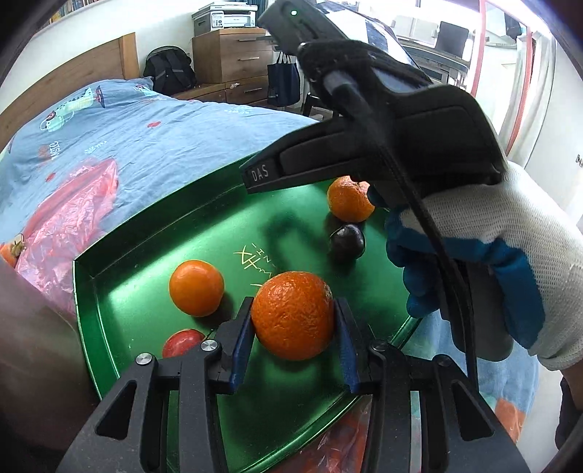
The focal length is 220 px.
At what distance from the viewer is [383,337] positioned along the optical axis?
0.459 feet

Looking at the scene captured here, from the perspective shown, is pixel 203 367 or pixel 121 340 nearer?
pixel 203 367

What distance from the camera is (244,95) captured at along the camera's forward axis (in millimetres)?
1337

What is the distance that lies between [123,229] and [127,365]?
12.2cm

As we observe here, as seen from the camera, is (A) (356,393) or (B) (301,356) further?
(B) (301,356)

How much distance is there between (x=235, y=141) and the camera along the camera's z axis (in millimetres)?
312

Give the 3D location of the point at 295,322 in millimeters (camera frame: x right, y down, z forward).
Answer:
(1, 32, 89)

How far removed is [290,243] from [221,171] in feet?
0.345

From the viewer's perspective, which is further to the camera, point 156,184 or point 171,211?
point 156,184

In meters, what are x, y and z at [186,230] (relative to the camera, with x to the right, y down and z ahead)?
(-0.103, -0.014, 0.198)

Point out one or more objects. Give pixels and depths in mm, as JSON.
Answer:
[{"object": "orange", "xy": [292, 315], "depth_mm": 89}, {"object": "green tray", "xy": [120, 309], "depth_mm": 144}]

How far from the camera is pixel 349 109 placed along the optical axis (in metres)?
0.060

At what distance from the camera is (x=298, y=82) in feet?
4.286

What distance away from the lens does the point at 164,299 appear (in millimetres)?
155

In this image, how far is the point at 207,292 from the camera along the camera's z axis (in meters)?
0.134

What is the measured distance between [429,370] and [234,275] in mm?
147

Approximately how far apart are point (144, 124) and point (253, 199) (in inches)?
20.35

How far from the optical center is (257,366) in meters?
0.128
